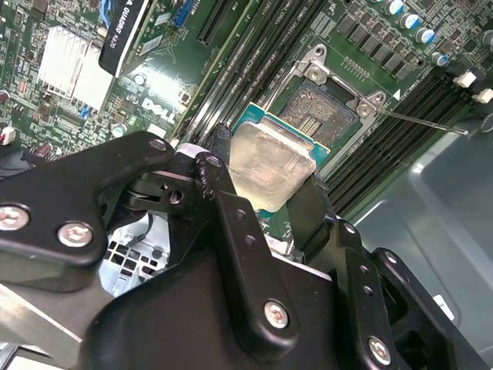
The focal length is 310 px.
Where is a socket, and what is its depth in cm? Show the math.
Position in the image: (328, 107)
Endpoints: (291, 97), (345, 134)
Size in the image = √((345 - 291)² + (134 - 97)²) = 65 px
Actual size ≈ 5.0 cm
Depth = focal length × actual size / size in the image = 310 × 5.0 / 65 = 23.8 cm
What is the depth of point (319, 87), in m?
0.212
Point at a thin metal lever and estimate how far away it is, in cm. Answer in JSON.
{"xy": [420, 122], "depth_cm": 22.1}
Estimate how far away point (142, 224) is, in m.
0.306
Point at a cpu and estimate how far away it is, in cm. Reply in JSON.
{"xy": [269, 163], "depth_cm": 14.4}
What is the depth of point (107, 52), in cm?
14.1
